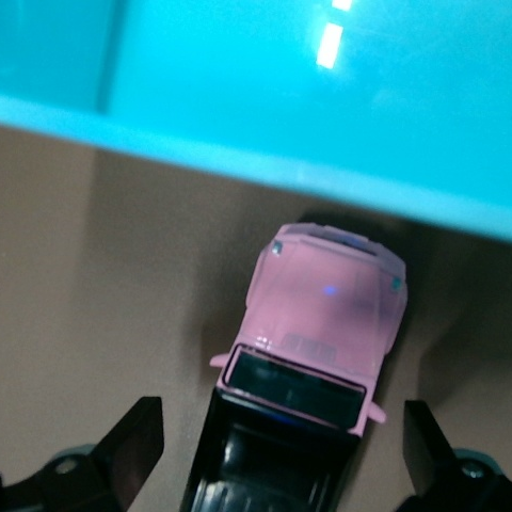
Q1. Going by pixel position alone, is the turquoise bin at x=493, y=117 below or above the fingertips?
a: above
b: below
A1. a: above

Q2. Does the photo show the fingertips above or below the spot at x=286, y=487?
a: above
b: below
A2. a: above

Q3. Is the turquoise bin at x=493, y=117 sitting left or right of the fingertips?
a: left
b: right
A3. b: right

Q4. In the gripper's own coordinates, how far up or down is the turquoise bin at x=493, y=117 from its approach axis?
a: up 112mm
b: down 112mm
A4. a: up 112mm

